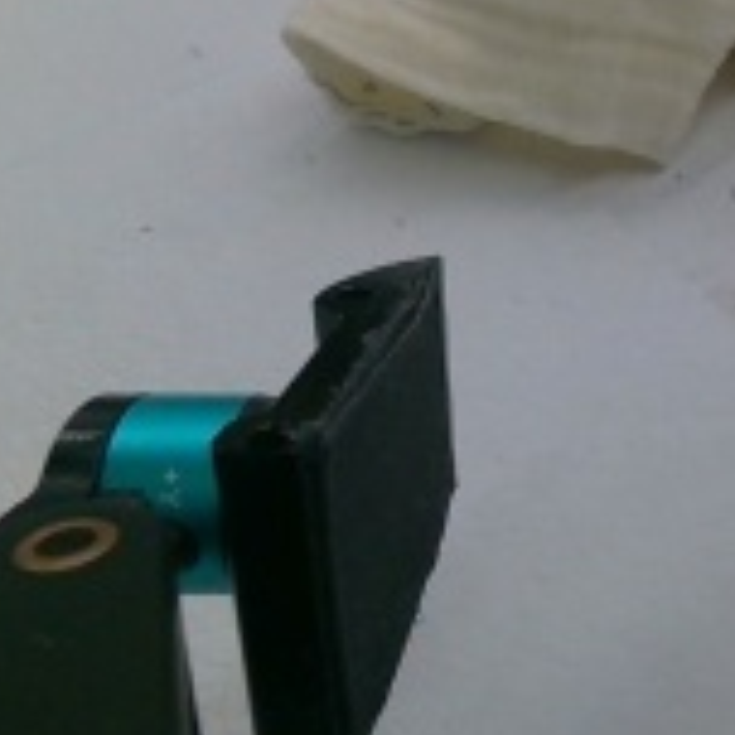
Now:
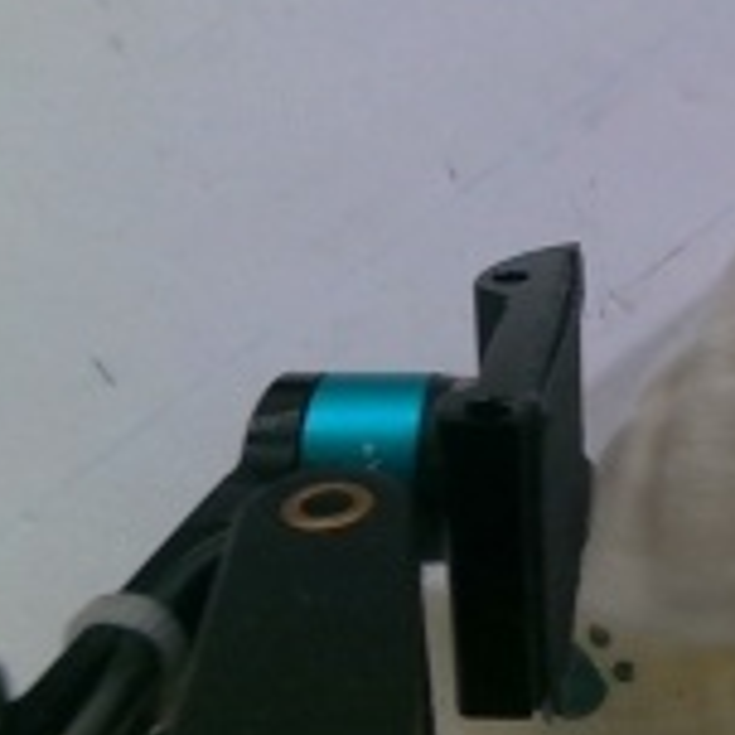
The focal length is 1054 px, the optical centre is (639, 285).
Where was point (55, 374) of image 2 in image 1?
[168, 55]
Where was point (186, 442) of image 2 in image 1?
[240, 85]
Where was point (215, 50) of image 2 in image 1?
out of view
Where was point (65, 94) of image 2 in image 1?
out of view
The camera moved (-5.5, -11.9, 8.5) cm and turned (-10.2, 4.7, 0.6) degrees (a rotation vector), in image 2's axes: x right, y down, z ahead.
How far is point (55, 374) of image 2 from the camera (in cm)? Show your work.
In image 1: (168, 55)
Lens distortion: small
With the camera's turn undone = (168, 55) rotated by (10.2, -4.7, -0.6) degrees = (24, -161)
Shift in y = -161 − 374 = -535 px
Pixels from centre = -161 − 285 = -446 px
Depth = (focal length × move down − pixels from centre × move ahead) / shift = (1054 × (-11.9) − (-446) × 8.5) / (-535) = (-12542.6 − (-3791)) / (-535) = -8751.6 / (-535) = 16.4 cm
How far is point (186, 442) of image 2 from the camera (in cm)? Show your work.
In image 1: (240, 85)
Lens distortion: small
With the camera's turn undone = (240, 85) rotated by (10.2, -4.7, -0.6) degrees = (110, -125)
Shift in y = -125 − 442 = -567 px
Pixels from centre = -125 − 285 = -410 px
Depth = (focal length × move down − pixels from centre × move ahead) / shift = (1054 × (-11.9) − (-410) × 8.5) / (-567) = (-12542.6 − (-3485)) / (-567) = -9057.6 / (-567) = 16.0 cm
